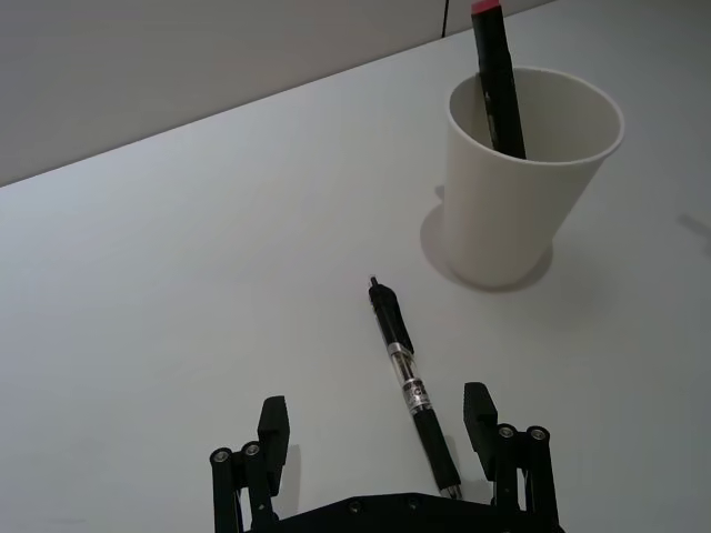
Out of the pen near (406, 378) and the spot at pixel (160, 294), the one further from the camera is the spot at pixel (160, 294).
From the lens, the spot at pixel (177, 136) is about 403 mm away.
From where the picture was taken, the spot at pixel (632, 218) is about 336 mm away.
distance from the spot at pixel (632, 218) to the pen near (406, 378) is roughly 227 mm
Taking the spot at pixel (63, 315) as the reference, the spot at pixel (151, 42) is farther away by 73 mm.
